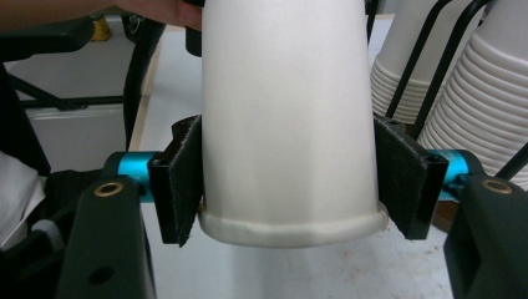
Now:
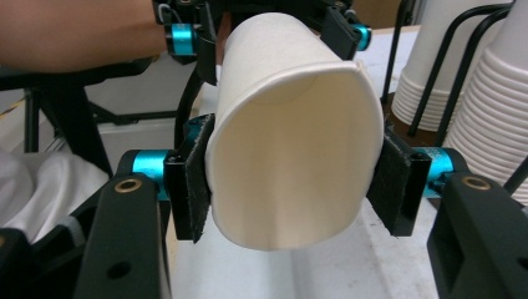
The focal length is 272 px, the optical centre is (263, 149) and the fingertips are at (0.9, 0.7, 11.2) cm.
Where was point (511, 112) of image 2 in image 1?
[499, 106]
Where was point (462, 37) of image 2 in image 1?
[448, 21]
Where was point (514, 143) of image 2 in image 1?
[501, 140]
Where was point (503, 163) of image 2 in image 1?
[486, 162]
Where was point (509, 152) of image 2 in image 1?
[494, 150]
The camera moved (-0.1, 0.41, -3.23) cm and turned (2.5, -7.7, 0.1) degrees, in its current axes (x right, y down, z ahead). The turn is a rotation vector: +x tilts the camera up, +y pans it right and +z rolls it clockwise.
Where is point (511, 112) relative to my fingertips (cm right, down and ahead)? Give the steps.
Same point in image 1: (499, 106)
Lens distortion: small
With the camera's turn undone = (499, 106) rotated by (-2.5, 7.7, -0.1) degrees = (570, 112)
Parallax in x = 570 − 511 = 59 px
Pixels from centre = 570 − 263 = 307 px
Depth = (focal length × move right − pixels from centre × move ahead) / parallax = (272 × (-0.1) − 307 × (-3.23)) / 59 = (-27.2 − (-991.61)) / 59 = 964.41 / 59 = 16.3 cm
Right of the camera = (x − centre x) × depth / focal length = (511 − 263) × 16.3 / 272 = 14.9 cm
Down from the camera = (y − centre y) × depth / focal length = (112 − 149) × 16.3 / 272 = -2.2 cm
Offset = (right, down, depth) − fingertips = (14.9, -2.2, 16.3) − (0.9, 0.7, 11.2) = (14.0, -2.9, 5.1) cm
Between the fingers? no
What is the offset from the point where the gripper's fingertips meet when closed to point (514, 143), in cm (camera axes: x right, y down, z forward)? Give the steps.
Same point in image 1: (501, 140)
Lens distortion: small
With the camera's turn undone = (501, 140) rotated by (-2.5, 7.7, -0.1) degrees = (574, 151)
Parallax in x = 574 − 514 = 60 px
Pixels from centre = 574 − 263 = 311 px
Depth = (focal length × move right − pixels from centre × move ahead) / parallax = (272 × (-0.1) − 311 × (-3.23)) / 60 = (-27.2 − (-1004.53)) / 60 = 977.33 / 60 = 16.3 cm
Right of the camera ≈ 15.2 cm
Down from the camera ≈ -0.3 cm
Offset = (right, down, depth) − fingertips = (15.2, -0.3, 16.3) − (0.9, 0.7, 11.2) = (14.3, -1.0, 5.1) cm
Between the fingers? no
